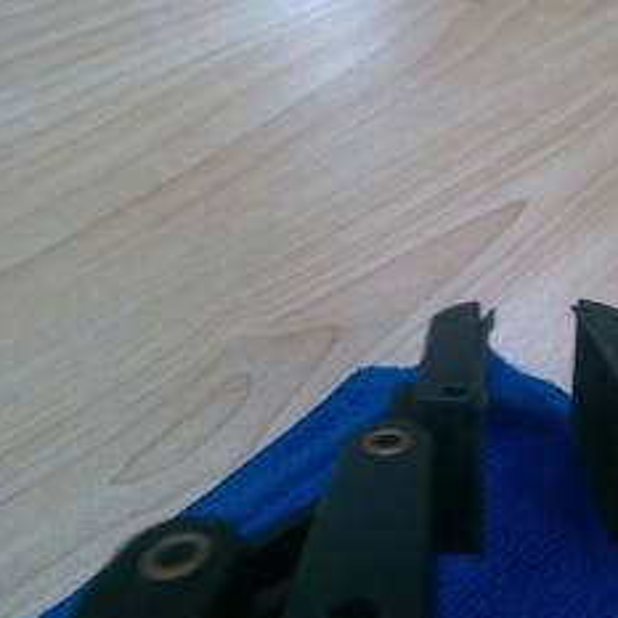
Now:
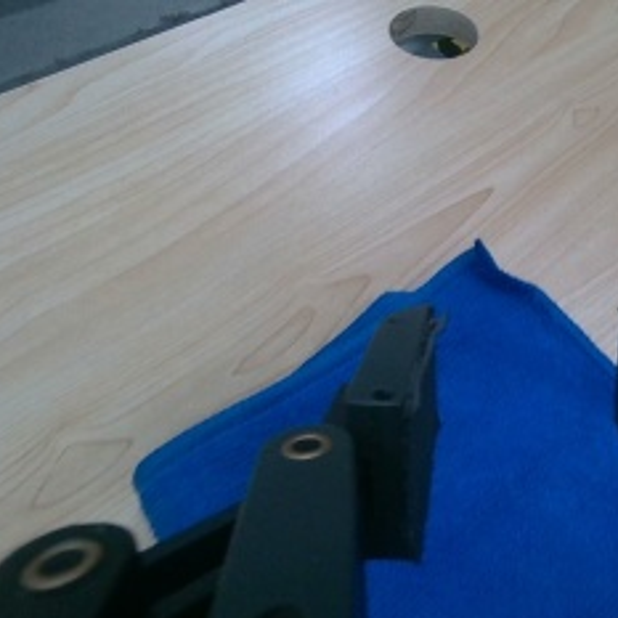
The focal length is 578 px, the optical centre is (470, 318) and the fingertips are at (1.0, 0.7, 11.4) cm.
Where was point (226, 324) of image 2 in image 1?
[111, 396]
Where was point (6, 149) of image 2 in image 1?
out of view
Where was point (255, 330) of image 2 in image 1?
[156, 408]
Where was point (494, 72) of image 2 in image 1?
[537, 27]
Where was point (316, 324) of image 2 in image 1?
[252, 405]
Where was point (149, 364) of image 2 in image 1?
out of view
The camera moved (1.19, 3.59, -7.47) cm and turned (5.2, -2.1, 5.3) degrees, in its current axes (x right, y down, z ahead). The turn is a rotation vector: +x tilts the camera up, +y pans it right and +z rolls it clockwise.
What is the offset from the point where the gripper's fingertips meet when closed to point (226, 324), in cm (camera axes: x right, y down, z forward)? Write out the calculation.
Same point in image 1: (111, 396)
Lens distortion: small
Without the rotation = (111, 396) rotated by (-5.2, 2.1, -5.3) degrees = (144, 480)
Shift in y = 480 − 324 = 156 px
Pixels from centre = 480 − 318 = 162 px
Depth = (focal length × move down − pixels from centre × move ahead) ÷ shift = (578 × 3.59 − 162 × (-7.47)) ÷ 156 = (2075.02 − (-1210.14)) ÷ 156 = 3285.16 ÷ 156 = 21.1 cm
Right of the camera = (x − centre x) × depth ÷ focal length = (226 − 470) × 21.1 ÷ 578 = -8.9 cm
Down from the camera = (y − centre y) × depth ÷ focal length = (324 − 318) × 21.1 ÷ 578 = 0.2 cm
Offset = (right, down, depth) − fingertips = (-8.9, 0.2, 21.1) − (1.0, 0.7, 11.4) = (-9.9, -0.5, 9.7) cm
Between the fingers? no
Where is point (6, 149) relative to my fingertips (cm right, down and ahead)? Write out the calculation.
Same point in image 1: out of view, so can't triangulate
Estimated depth ≈ 24.4 cm
Right of the camera ≈ -19.8 cm
Down from the camera ≈ -7.2 cm
Offset = (right, down, depth) − fingertips = (-19.8, -7.2, 24.4) − (1.0, 0.7, 11.4) = (-20.8, -7.9, 13.0) cm
Between the fingers? no
